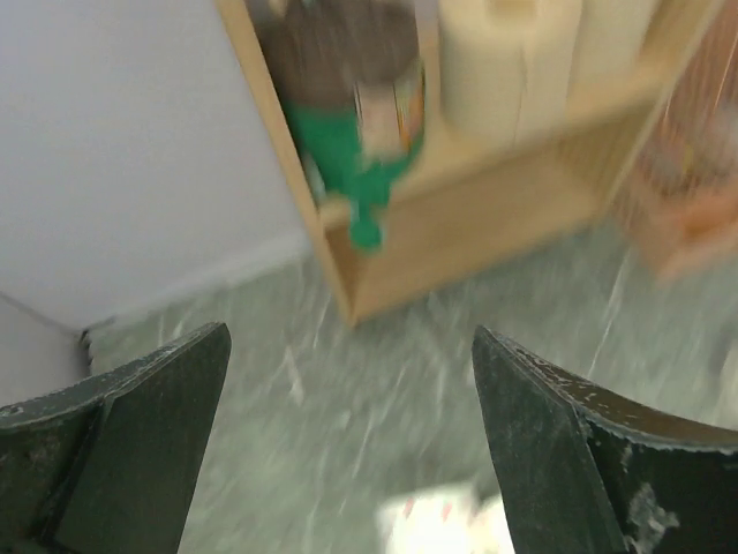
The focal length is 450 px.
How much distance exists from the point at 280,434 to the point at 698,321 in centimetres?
57.8

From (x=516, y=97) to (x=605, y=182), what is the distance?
0.293 metres

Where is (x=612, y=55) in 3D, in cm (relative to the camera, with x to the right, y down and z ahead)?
(22.3, -20.4, 40.7)

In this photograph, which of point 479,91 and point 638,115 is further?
point 638,115

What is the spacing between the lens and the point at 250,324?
2.229 feet

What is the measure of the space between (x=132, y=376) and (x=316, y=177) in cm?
30.7

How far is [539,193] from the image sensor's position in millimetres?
650

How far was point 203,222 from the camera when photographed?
0.619m

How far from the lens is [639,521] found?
0.060m

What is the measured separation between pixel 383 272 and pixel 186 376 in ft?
1.663

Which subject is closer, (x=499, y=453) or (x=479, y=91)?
(x=499, y=453)

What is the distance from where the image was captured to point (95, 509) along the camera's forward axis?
0.257 feet

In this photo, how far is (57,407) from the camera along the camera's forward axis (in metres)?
0.079

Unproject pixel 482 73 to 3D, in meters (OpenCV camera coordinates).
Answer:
(0.090, -0.162, 0.352)

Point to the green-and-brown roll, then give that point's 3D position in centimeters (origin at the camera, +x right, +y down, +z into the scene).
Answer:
(353, 92), at (-1.0, -12.7, 30.5)

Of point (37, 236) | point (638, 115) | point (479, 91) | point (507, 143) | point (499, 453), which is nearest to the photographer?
point (499, 453)

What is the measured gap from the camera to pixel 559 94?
394mm

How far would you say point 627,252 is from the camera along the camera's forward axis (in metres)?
0.661
